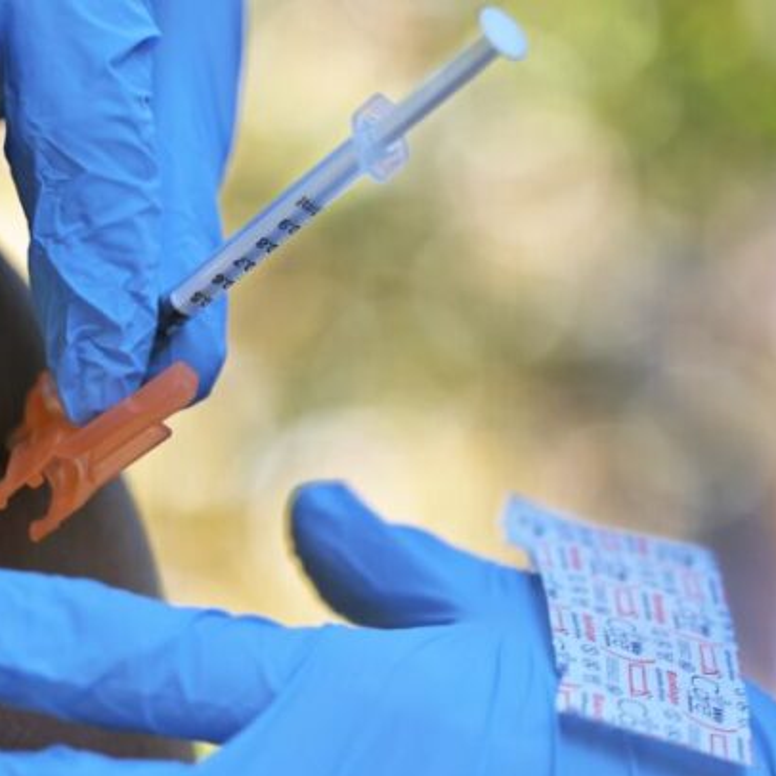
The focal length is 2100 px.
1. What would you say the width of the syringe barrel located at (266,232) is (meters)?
0.007 m
